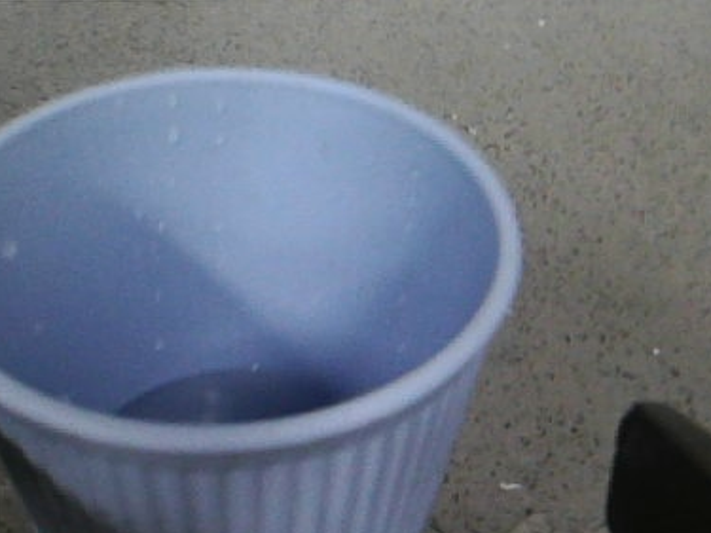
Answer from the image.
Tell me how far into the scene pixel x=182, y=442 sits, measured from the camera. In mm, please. 100 mm
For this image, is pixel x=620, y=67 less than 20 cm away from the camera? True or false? false
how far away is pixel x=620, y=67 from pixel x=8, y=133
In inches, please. 12.1 in
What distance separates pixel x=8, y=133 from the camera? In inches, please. 5.6 in
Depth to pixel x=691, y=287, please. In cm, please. 28.9 cm
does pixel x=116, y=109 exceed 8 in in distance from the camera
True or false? false
